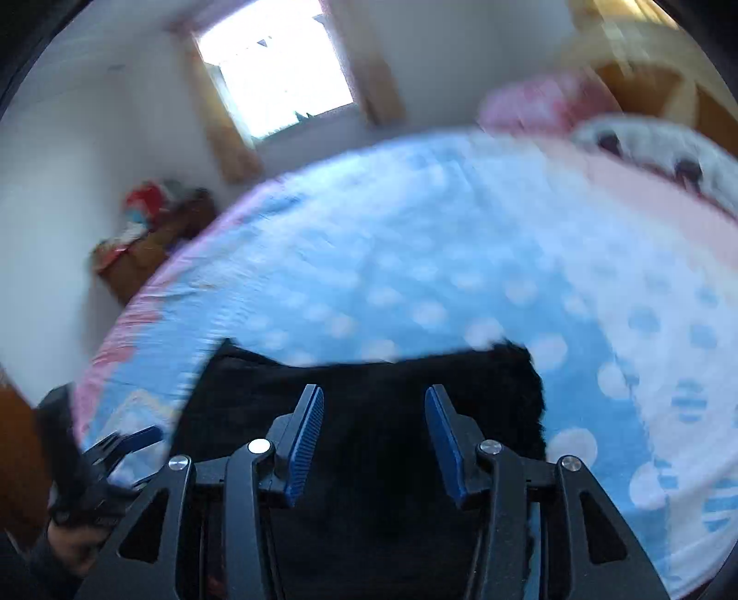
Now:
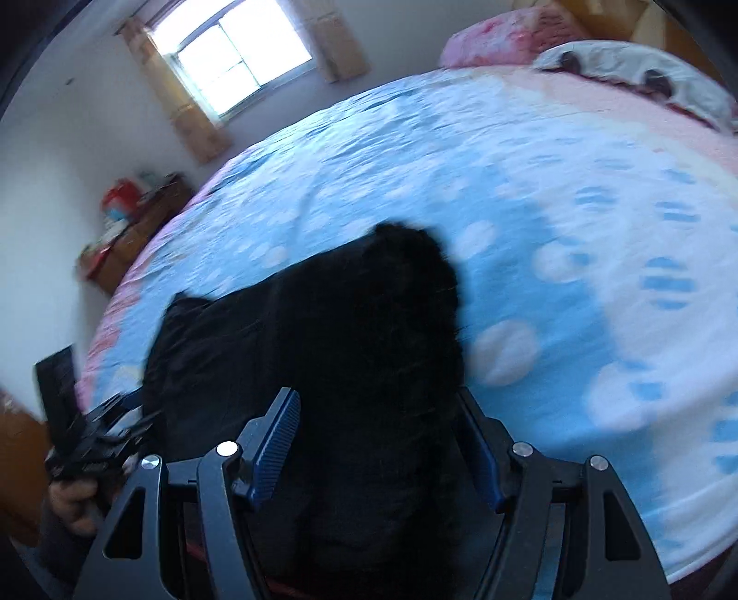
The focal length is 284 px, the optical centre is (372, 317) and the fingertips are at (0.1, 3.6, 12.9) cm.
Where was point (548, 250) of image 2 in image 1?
[609, 370]
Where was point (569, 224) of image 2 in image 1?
[624, 346]
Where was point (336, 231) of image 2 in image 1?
[402, 311]
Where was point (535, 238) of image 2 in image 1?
[597, 357]
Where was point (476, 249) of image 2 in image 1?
[548, 359]
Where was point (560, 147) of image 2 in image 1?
[611, 255]
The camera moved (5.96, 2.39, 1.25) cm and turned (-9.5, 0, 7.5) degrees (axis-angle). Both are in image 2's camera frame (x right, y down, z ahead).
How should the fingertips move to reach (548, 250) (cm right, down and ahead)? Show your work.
Same point in image 1: (609, 370)
Lens distortion: too large to triangulate
Depth ~ 11.4 cm
Right of the camera ~ 8.4 cm
Down from the camera ~ -3.2 cm
Offset = (right, down, depth) - fingertips = (8.4, -3.2, 11.4) - (0.1, 3.6, 12.9) = (8.3, -6.8, -1.5) cm
Would closing now pinch that exact spot? no
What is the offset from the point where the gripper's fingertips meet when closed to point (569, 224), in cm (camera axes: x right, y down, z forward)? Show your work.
Same point in image 1: (624, 346)
Lens distortion: too large to triangulate
Depth ~ 11.4 cm
Right of the camera ~ 10.2 cm
Down from the camera ~ -4.8 cm
Offset = (right, down, depth) - fingertips = (10.2, -4.8, 11.4) - (0.1, 3.6, 12.9) = (10.1, -8.4, -1.5) cm
Would closing now pinch that exact spot? no
